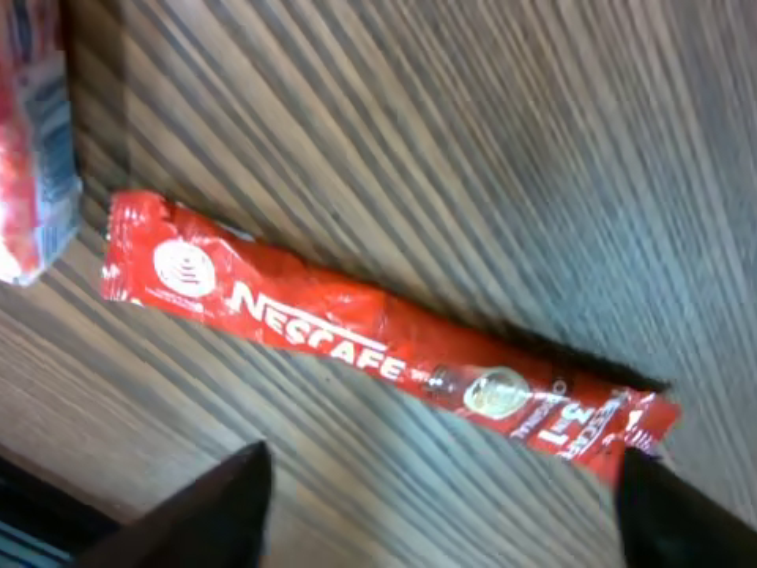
Report the horizontal and vertical correction that brings the gripper in line with the red Nescafe stick sachet.
left by 15 millimeters, up by 1 millimeter
How far must the end effector move forward until its tips are level with the red Nescafe stick sachet?
A) 22 millimeters
B) 43 millimeters
C) 12 millimeters
B) 43 millimeters
